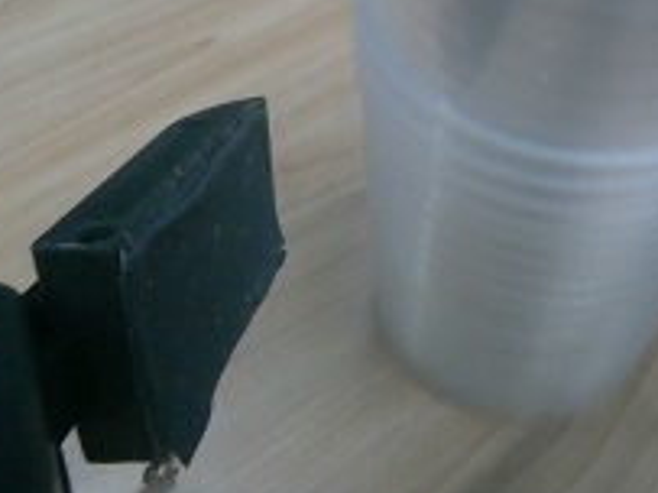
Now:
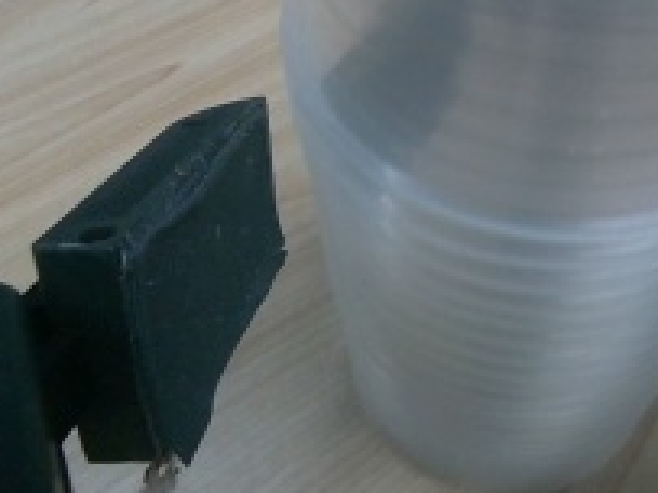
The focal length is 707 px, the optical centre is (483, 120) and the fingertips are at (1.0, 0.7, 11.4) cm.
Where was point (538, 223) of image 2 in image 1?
[564, 146]
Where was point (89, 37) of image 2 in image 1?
[130, 10]
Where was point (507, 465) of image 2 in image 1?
[520, 390]
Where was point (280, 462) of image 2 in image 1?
[314, 391]
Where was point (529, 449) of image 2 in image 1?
[541, 373]
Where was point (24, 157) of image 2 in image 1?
[74, 118]
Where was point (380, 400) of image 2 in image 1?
[409, 329]
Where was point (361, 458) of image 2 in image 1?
[385, 390]
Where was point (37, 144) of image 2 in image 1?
[86, 107]
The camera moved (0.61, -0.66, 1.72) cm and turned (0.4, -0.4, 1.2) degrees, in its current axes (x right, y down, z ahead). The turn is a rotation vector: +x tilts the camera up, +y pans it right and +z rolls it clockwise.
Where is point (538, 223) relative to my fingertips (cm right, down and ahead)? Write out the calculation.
Match in image 1: (564, 146)
Lens distortion: small
Without the rotation = (564, 146) rotated by (-0.4, 0.4, -1.2) degrees = (570, 149)
Shift in y = 149 - 223 = -74 px
Pixels from centre = 149 - 120 = 29 px
Depth = (focal length × move down - pixels from centre × move ahead) / shift = (707 × (-0.66) - 29 × 1.72) / (-74) = (-466.62 - 49.88) / (-74) = -516.5 / (-74) = 7.0 cm
Right of the camera = (x - centre x) × depth / focal length = (538 - 483) × 7.0 / 707 = 0.5 cm
Down from the camera = (y - centre y) × depth / focal length = (223 - 120) × 7.0 / 707 = 1.0 cm
Offset = (right, down, depth) - fingertips = (0.5, 1.0, 7.0) - (1.0, 0.7, 11.4) = (-0.5, 0.3, -4.4) cm
Between the fingers? maybe
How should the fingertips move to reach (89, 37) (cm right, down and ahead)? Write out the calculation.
Match in image 1: (130, 10)
Lens distortion: small
Without the rotation = (130, 10) rotated by (-0.4, 0.4, -1.2) degrees = (134, 23)
Shift in x = 134 - 89 = 45 px
Pixels from centre = 134 - 483 = -349 px
Depth = (focal length × move right - pixels from centre × move ahead) / shift = (707 × 0.61 - (-349) × 1.72) / 45 = (431.27 - (-600.28)) / 45 = 1031.55 / 45 = 22.9 cm
Right of the camera = (x - centre x) × depth / focal length = (89 - 483) × 22.9 / 707 = -12.8 cm
Down from the camera = (y - centre y) × depth / focal length = (37 - 120) × 22.9 / 707 = -2.7 cm
Offset = (right, down, depth) - fingertips = (-12.8, -2.7, 22.9) - (1.0, 0.7, 11.4) = (-13.8, -3.4, 11.5) cm
Between the fingers? no
